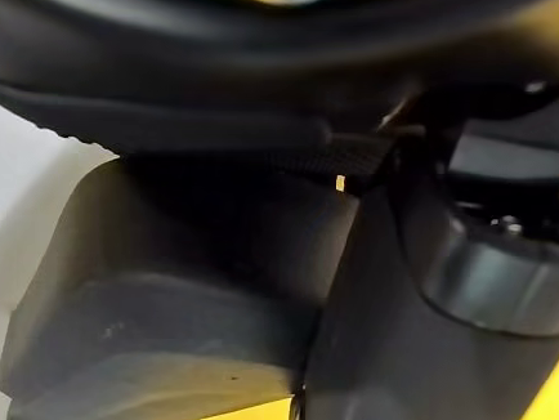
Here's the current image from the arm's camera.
In this image, is the surface at x=369, y=240 over 110 millimetres away from the camera? Answer yes or no. -> no
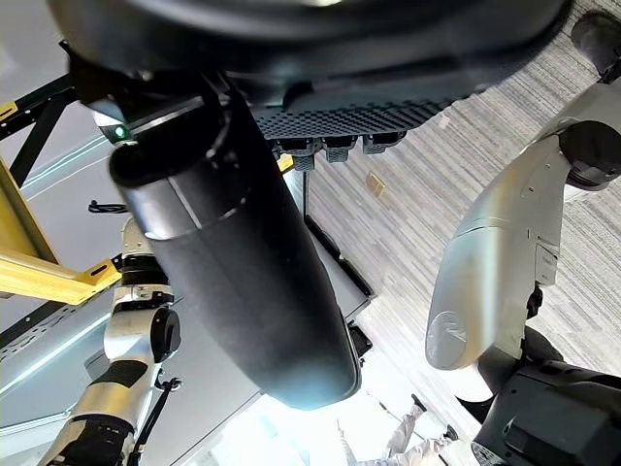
In this image, is the surface at x=236, y=339 over 40 millimetres away from the camera? Answer yes or no. -> yes
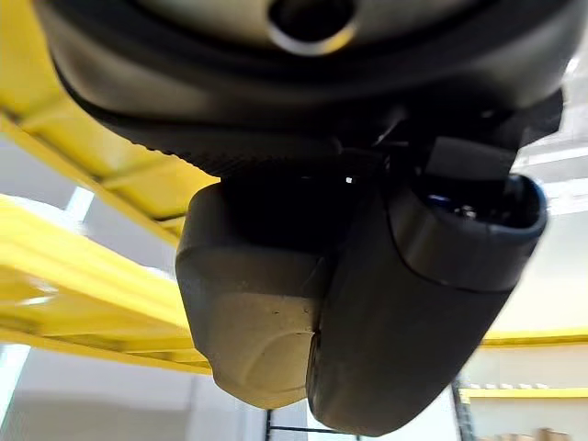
In this image, is the surface at x=421, y=267 over 30 millimetres away from the camera? Answer yes or no. -> yes
